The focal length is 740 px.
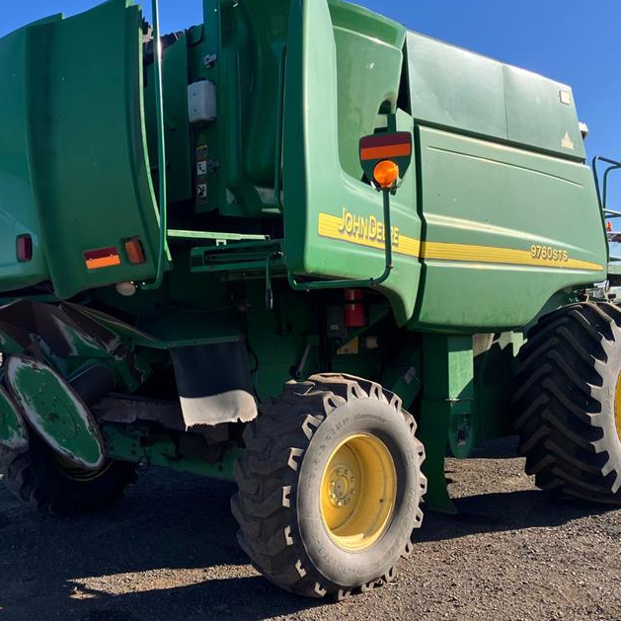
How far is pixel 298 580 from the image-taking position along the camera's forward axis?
369 cm

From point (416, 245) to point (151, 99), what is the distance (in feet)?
5.81

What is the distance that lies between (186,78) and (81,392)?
6.34ft

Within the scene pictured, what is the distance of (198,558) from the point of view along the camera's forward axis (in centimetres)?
463

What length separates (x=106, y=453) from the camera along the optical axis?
4.43m

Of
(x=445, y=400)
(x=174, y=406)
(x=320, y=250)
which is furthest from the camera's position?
(x=445, y=400)

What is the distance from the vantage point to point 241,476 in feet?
12.3

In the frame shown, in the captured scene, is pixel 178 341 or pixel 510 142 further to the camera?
pixel 510 142

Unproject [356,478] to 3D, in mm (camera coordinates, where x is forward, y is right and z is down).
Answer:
(4301, 265, 961)

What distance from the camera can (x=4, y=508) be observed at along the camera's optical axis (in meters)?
5.97

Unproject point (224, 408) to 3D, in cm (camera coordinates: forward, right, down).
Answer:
(404, -47, 53)

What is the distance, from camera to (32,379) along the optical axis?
167 inches

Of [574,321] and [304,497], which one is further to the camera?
[574,321]

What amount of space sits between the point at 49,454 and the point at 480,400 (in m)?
3.26

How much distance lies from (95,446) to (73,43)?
7.33ft

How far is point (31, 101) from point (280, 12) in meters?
1.42

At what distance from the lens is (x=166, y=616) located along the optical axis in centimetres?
372

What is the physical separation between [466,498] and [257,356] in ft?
7.98

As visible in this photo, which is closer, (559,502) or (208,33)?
(208,33)

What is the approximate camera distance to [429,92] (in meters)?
4.81

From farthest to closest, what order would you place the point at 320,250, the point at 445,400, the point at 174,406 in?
the point at 445,400
the point at 174,406
the point at 320,250

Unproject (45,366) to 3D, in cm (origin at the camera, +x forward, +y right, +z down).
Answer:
(409, -147, 31)

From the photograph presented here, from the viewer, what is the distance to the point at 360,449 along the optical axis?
4218 mm
